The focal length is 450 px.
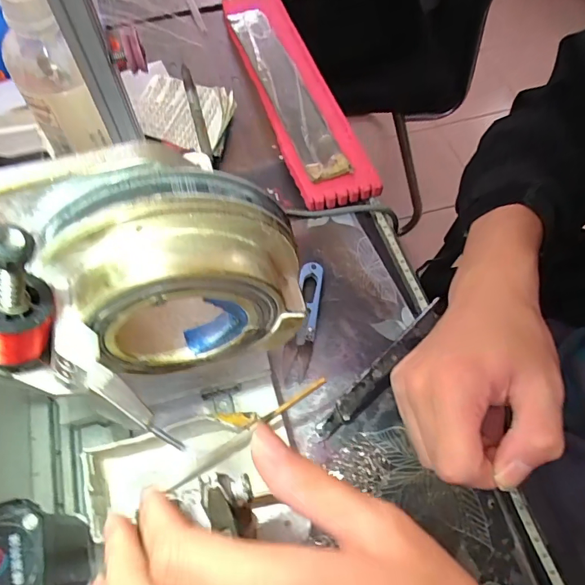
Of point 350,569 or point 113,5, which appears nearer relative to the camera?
point 350,569

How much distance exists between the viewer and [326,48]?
0.760 metres

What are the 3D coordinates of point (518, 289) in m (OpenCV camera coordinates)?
(0.134, -0.001, 0.270)

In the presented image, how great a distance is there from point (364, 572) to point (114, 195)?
0.159m

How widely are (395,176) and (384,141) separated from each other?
0.136m

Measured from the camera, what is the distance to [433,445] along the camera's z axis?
0.237 metres

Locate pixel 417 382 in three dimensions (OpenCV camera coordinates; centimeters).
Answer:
(6.8, 5.0, 24.4)

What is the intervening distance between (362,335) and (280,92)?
0.897 ft

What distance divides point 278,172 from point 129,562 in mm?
372

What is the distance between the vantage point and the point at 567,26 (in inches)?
76.45

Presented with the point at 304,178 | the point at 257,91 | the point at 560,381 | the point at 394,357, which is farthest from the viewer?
the point at 257,91

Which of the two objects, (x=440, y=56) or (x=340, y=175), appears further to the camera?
(x=440, y=56)

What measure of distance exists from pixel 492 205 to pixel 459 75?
611 mm

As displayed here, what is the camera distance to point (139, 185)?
172mm

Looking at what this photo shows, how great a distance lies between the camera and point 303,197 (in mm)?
423

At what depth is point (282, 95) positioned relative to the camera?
47.3 centimetres

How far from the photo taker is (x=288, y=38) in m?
0.524

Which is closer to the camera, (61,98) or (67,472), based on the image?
(67,472)

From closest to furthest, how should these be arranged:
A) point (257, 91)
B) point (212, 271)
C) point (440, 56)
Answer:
point (212, 271), point (257, 91), point (440, 56)

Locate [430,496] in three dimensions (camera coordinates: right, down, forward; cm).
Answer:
(9.6, 14.3, 30.6)

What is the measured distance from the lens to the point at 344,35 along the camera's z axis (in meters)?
0.749

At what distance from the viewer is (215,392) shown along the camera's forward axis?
0.310 metres

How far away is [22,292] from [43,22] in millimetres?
255
